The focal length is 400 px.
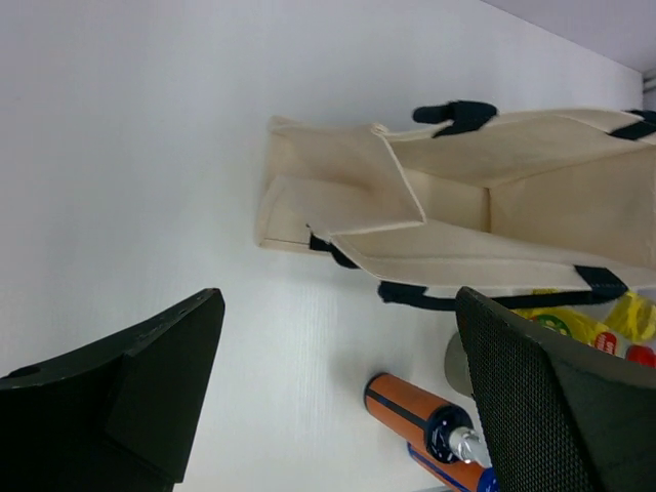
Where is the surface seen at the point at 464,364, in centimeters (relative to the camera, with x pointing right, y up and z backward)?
(16.8, -15.0, -50.8)

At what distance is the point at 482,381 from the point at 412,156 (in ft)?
1.263

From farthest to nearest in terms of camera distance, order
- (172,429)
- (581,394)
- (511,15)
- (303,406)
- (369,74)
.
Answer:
(511,15) > (369,74) > (303,406) > (172,429) > (581,394)

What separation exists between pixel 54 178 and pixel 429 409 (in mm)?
419

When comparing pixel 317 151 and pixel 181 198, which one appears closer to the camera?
pixel 317 151

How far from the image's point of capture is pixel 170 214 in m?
0.409

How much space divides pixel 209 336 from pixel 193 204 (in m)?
0.315

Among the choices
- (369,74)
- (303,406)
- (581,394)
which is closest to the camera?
(581,394)

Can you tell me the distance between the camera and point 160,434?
0.332ft

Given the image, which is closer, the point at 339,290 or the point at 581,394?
the point at 581,394

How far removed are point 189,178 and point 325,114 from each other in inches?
7.07

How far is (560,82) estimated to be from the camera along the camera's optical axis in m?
0.658

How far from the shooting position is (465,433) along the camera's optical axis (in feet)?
1.184

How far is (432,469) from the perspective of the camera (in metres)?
0.473

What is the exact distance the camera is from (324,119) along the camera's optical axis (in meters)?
0.483

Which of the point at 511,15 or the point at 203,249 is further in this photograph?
the point at 511,15

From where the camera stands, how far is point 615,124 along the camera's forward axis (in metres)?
0.325

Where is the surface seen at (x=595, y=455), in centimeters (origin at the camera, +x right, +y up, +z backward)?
(4.6, -3.7, -6.9)

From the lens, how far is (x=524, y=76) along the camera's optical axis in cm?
62.4

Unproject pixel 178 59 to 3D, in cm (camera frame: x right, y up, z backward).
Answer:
(-16.2, 19.6, -41.7)

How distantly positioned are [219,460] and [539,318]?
16.82 inches

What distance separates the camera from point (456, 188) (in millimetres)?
557

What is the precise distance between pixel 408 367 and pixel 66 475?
1.599 ft
